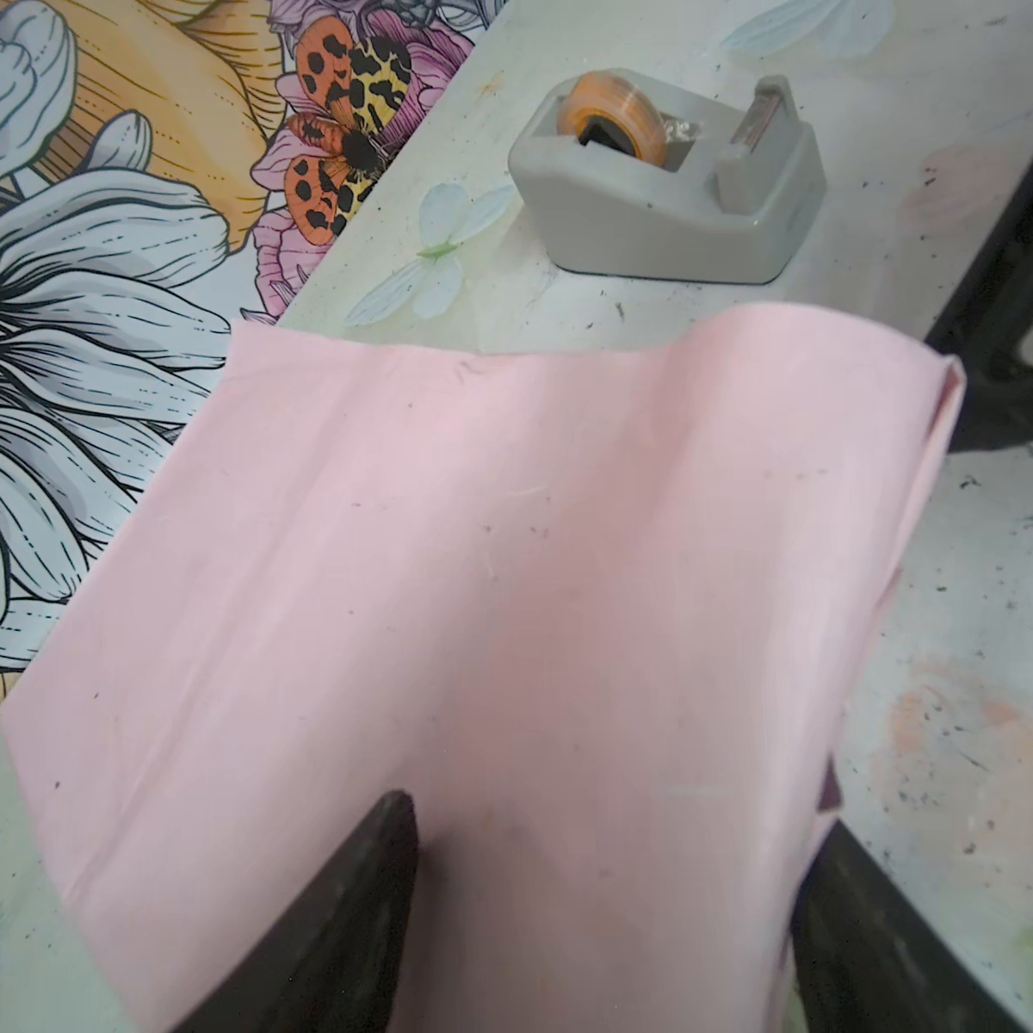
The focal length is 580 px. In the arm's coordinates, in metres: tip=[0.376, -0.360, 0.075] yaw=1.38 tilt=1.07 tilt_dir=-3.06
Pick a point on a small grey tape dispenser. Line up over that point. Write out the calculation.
Small grey tape dispenser: at (669, 179)
Going straight down, the gripper lands at: (711, 845)
Error right in the picture ≈ 0.015 m (measured parallel to the ground, though from here the point appears left of the landing spot)
Error up in the picture ≈ 0.196 m
Picture right, in the arm's axes = (cos(yaw), sin(yaw)) = (cos(1.38), sin(1.38)) = (0.190, 0.982)
Picture up, in the arm's axes = (-sin(yaw), cos(yaw)) = (-0.982, 0.190)
Move = error right · picture right + error up · picture up = 0.015 · (0.190, 0.982) + 0.196 · (-0.982, 0.190) = (-0.190, 0.052) m
New position = tip + move = (0.376, -0.360) + (-0.190, 0.052) = (0.186, -0.308) m
Length of the move = √((-0.190)² + 0.052²) = 0.197 m
Already lined up (within 0.02 m)? 0.197 ≥ 0.02, so no
